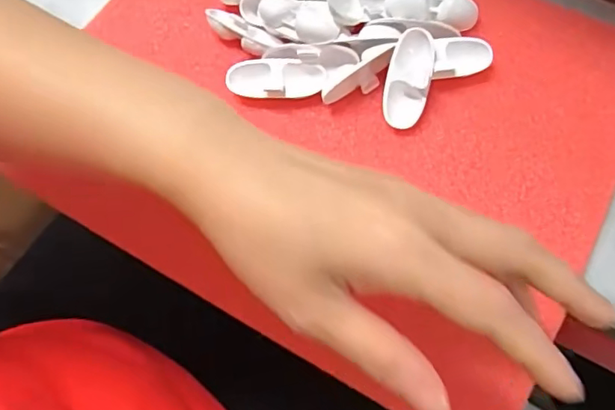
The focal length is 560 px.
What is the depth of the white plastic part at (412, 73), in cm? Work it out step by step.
Edge pixels: (420, 28), (396, 130)
Physical span ≈ 6.1 cm
Span in the image = √((420 - 396)² + (130 - 28)²) = 105 px
Distance = focal length · physical span / span in the image = 560 · 6.1 / 105 = 32.5 cm
